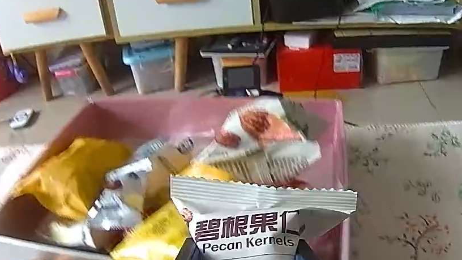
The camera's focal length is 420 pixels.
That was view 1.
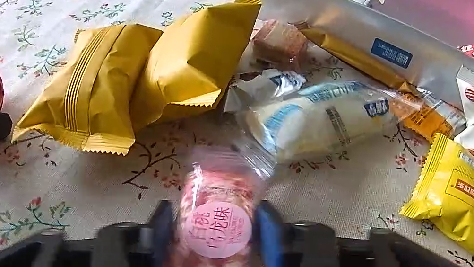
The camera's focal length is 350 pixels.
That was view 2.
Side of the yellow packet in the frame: right.
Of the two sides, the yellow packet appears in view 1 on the left.
